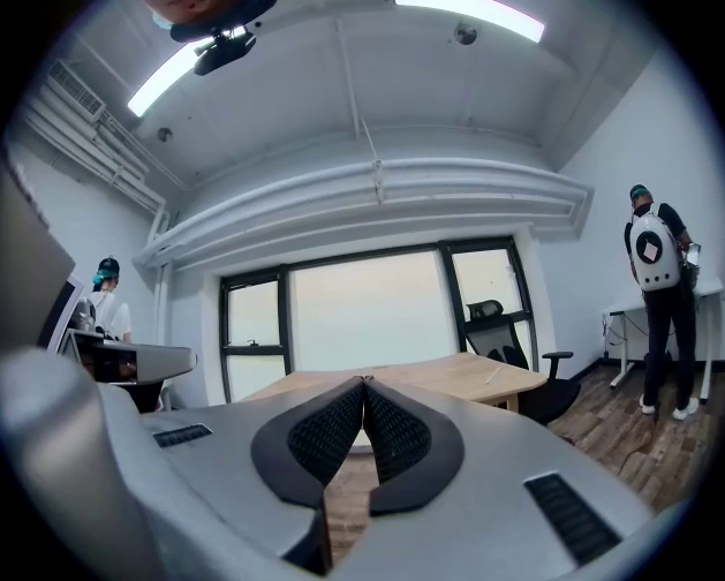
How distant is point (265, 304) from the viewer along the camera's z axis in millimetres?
1735

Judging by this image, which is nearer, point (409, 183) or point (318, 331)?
point (409, 183)

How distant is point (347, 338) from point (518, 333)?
5.755 feet

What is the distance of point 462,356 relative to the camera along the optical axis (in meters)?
1.076

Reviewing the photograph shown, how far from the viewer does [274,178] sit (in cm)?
152.3

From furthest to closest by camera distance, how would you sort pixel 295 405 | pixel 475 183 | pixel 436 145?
pixel 436 145 → pixel 475 183 → pixel 295 405

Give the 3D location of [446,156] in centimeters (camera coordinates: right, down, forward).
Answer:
(85.8, -136.7, 139.7)

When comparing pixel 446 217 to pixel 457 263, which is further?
pixel 457 263

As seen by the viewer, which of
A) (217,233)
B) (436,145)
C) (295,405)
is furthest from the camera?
(436,145)

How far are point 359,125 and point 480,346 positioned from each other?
7.794ft

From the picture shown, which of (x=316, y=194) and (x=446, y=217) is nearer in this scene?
(x=316, y=194)

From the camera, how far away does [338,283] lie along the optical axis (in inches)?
68.04

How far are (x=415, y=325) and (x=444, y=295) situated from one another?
1.337 feet

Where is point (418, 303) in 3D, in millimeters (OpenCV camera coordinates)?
(541, 128, 1615)

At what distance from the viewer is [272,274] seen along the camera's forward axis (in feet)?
5.712

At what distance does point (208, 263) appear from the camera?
61.28 inches

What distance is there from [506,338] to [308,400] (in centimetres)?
155.9

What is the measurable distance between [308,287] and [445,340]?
1.458 meters

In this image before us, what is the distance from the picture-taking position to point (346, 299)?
1.690m

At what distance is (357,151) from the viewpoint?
1.496 meters

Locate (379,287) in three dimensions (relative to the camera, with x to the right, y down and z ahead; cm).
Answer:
(16.8, -2.8, 168.0)

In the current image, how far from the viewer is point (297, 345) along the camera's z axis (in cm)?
165.4

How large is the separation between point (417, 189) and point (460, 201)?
1.652 feet
